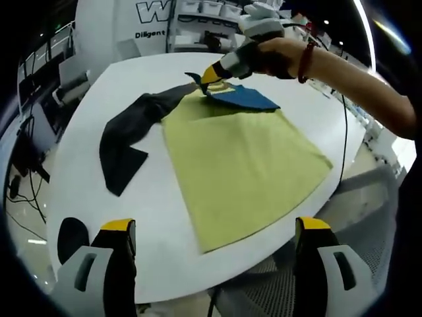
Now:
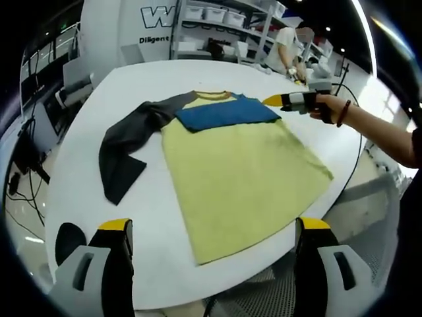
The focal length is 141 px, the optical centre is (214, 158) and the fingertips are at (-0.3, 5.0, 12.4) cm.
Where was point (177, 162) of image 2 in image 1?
[179, 152]
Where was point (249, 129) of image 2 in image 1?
[249, 119]
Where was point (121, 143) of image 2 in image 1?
[122, 135]
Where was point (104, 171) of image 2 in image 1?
[105, 164]
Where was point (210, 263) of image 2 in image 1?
[215, 250]
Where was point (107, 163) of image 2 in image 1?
[108, 155]
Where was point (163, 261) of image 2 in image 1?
[166, 252]
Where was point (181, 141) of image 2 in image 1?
[182, 131]
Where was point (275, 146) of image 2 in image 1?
[274, 136]
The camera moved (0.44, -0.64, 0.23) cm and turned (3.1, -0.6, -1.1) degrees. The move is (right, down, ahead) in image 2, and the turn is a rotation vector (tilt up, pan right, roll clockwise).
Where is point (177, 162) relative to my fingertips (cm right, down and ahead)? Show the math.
Match in image 1: (179, 152)
Lens distortion: small
Without the rotation = (179, 152) rotated by (-3.1, 0.6, 1.1) degrees = (181, 159)
Parallax in x = 181 − 177 = 4 px, too small to triangulate
Depth ≈ 23.6 cm
Right of the camera = (x − centre x) × depth ÷ focal length = (177 − 214) × 23.6 ÷ 141 = -6.2 cm
Down from the camera = (y − centre y) × depth ÷ focal length = (162 − 158) × 23.6 ÷ 141 = 0.7 cm
Offset = (right, down, depth) − fingertips = (-6.2, 0.7, 23.6) − (-0.3, 5.0, 12.4) = (-5.9, -4.3, 11.2) cm
Would closing now pinch that exact spot? no
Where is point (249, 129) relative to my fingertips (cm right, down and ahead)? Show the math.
Match in image 1: (249, 119)
Lens distortion: small
Without the rotation = (249, 119) rotated by (-3.1, 0.6, 1.1) degrees = (251, 128)
Parallax in x = 251 − 249 = 2 px, too small to triangulate
Depth ≈ 33.4 cm
Right of the camera ≈ 8.7 cm
Down from the camera ≈ -7.1 cm
Offset = (right, down, depth) − fingertips = (8.7, -7.1, 33.4) − (-0.3, 5.0, 12.4) = (9.0, -12.1, 21.0) cm
Would closing now pinch that exact spot? no
